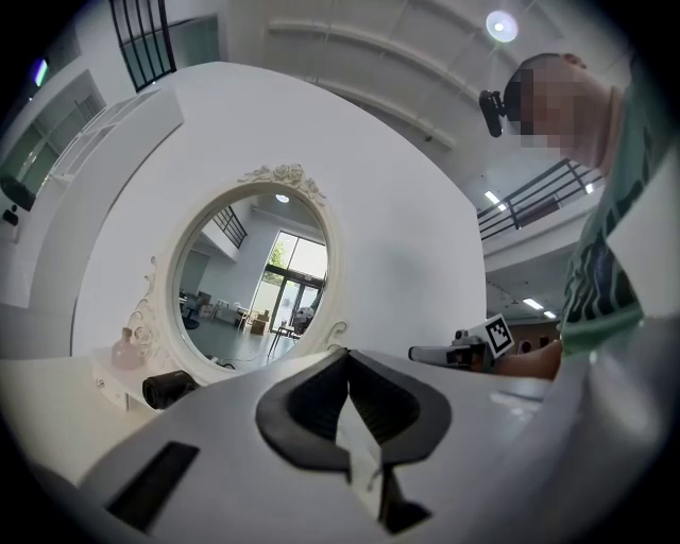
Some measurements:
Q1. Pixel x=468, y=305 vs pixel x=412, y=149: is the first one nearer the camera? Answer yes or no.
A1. yes

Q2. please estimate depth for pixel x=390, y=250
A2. approximately 54.6 cm

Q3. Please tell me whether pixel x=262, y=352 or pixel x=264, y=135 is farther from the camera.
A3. pixel x=264, y=135

